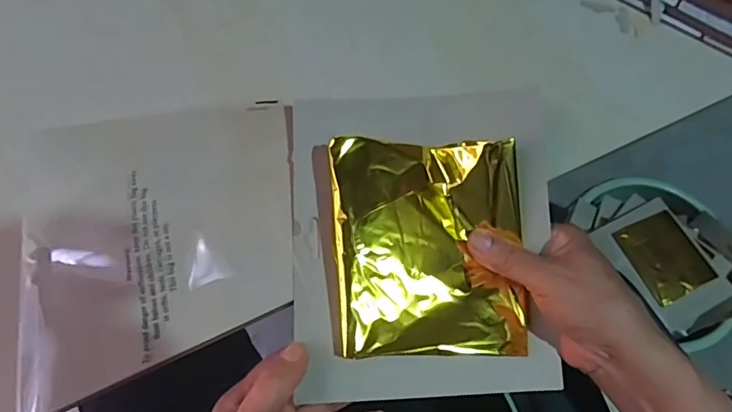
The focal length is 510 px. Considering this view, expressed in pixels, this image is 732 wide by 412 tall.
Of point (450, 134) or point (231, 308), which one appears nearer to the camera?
point (231, 308)

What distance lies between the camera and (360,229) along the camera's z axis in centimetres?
30.8

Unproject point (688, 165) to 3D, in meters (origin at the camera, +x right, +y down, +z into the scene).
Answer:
(0.908, -0.115, 1.445)

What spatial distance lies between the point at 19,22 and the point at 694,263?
38.13 inches

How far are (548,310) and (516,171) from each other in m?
0.088

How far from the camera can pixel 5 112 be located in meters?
0.344

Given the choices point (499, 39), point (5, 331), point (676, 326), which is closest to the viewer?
point (5, 331)

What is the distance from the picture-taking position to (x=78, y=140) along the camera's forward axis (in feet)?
1.117

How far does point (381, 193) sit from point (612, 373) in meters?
0.172

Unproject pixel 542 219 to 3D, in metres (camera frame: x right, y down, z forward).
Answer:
(0.113, 0.009, 0.328)

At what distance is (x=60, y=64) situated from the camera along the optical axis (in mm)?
367

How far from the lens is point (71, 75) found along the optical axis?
364 millimetres

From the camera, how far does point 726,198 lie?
145.6 cm

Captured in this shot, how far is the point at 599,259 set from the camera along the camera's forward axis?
30.5 cm

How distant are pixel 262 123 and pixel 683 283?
2.603 ft

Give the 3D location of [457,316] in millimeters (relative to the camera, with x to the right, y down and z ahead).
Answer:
(55, 66, 309)

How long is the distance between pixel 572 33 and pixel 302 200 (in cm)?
25.1

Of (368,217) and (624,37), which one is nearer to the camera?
(368,217)

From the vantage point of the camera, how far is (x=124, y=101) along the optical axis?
352mm

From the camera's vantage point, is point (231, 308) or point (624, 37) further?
point (624, 37)

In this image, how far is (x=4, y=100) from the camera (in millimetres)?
349

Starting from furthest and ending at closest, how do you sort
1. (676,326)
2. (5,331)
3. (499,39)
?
(676,326), (499,39), (5,331)

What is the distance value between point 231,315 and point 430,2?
280 mm
